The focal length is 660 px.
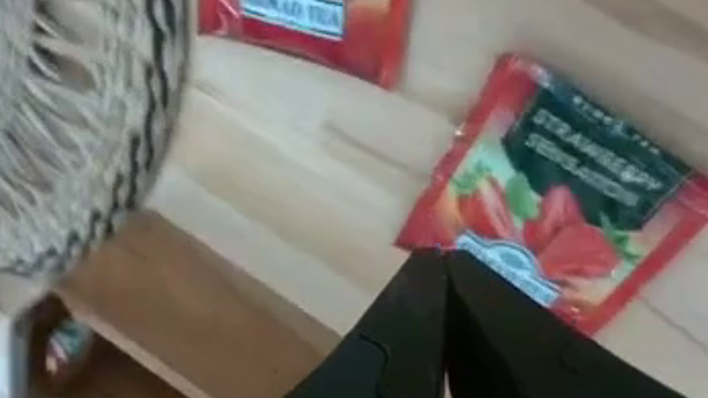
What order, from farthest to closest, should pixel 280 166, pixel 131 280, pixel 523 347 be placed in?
1. pixel 131 280
2. pixel 280 166
3. pixel 523 347

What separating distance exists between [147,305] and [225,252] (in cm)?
3.5

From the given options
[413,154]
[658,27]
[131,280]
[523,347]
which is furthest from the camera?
[131,280]

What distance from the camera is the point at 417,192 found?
7.84 inches

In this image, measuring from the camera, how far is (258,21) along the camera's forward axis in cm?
18.7

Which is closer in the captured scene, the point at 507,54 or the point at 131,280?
the point at 507,54

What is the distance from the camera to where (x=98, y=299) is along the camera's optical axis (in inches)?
9.08

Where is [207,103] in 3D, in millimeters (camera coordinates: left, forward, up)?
(49, 220, 32)

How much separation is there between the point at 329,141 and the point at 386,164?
0.064 ft

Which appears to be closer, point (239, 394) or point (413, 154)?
point (413, 154)

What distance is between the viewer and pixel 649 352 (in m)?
0.190

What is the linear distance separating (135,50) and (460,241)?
12.1 centimetres

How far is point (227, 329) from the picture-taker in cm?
24.0

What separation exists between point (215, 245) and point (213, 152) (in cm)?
4.3

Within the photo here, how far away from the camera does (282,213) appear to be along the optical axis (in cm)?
23.0

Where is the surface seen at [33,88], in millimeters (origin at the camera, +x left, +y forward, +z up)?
(120, 251, 42)

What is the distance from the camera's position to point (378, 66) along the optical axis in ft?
0.588

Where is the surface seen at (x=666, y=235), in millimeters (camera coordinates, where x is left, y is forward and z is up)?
(-79, 165, -9)

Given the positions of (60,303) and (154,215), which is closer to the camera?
(60,303)

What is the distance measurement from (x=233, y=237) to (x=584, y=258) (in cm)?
12.8

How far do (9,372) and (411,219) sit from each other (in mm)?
154

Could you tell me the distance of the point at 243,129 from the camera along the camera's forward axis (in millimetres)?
218

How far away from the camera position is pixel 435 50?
17.2 cm
